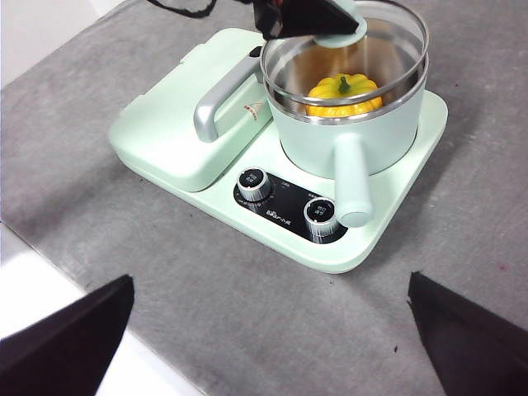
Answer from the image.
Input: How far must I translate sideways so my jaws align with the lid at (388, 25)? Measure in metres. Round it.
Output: right: 0.12 m
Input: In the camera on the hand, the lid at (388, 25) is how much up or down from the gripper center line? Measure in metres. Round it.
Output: up: 0.10 m
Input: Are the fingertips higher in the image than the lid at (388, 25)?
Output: no
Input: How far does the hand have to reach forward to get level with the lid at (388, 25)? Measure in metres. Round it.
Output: 0.31 m
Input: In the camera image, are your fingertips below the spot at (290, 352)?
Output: no
